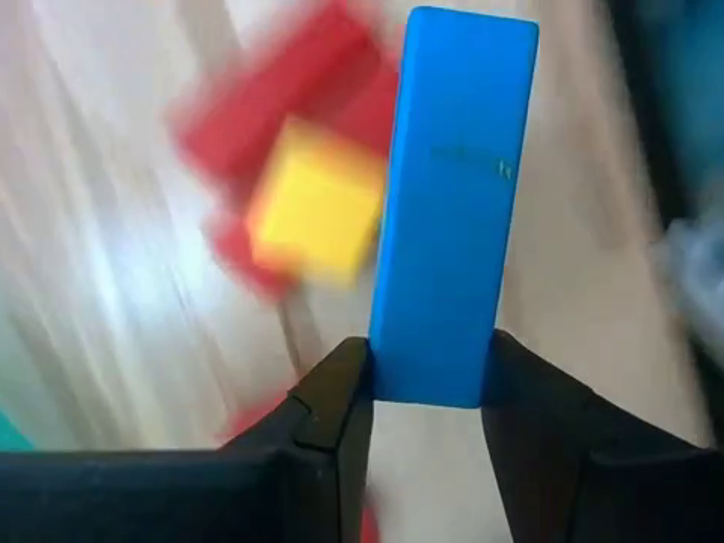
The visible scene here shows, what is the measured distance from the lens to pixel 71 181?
16.4 centimetres

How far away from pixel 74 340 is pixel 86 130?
0.230 ft

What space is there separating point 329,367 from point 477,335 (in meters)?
0.030

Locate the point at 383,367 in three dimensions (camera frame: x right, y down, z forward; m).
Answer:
(0.004, 0.019, 0.096)

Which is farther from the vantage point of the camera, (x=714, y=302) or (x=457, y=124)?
(x=714, y=302)

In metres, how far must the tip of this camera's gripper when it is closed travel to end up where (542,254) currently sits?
0.090

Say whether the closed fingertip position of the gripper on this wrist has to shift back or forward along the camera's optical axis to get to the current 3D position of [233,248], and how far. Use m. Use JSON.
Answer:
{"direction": "forward", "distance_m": 0.053}

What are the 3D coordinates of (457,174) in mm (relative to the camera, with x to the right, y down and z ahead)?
(18, -18, 93)

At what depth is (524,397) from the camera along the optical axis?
7.4 cm

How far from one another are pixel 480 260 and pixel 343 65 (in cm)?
9.7

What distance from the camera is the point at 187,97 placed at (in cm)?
16.6

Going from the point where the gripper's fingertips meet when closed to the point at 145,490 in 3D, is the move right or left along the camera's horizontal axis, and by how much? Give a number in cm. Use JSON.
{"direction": "left", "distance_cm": 2.9}

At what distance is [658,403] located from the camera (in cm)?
18.2

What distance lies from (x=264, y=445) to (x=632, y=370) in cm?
16.7

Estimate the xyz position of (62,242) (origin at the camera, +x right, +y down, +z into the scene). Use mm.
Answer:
(-100, -10, 165)

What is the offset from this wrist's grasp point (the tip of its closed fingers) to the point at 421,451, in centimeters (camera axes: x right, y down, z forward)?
(0.8, 4.5, 6.7)

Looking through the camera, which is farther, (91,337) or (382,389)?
(91,337)

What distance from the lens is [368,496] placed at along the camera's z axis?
174 millimetres

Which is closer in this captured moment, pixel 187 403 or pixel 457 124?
pixel 457 124

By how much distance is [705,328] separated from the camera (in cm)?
16.9

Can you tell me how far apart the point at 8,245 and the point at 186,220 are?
5.8cm

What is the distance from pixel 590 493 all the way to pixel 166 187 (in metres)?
0.155

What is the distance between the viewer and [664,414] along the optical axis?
0.597ft

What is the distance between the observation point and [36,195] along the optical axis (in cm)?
16.3

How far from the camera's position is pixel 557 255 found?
0.177 meters
